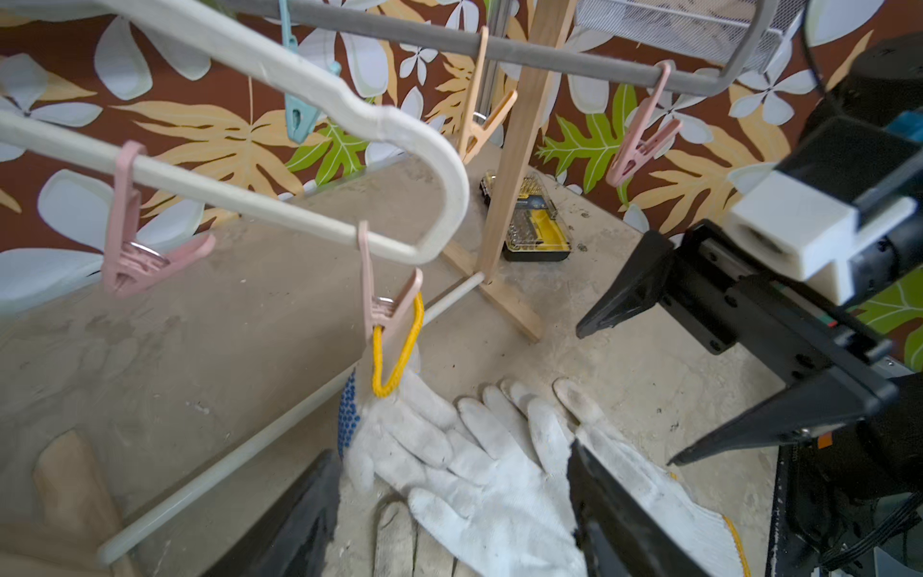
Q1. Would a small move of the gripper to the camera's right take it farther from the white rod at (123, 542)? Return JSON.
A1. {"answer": "yes"}

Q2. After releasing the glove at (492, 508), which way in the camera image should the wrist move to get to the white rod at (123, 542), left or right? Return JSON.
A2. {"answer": "left"}

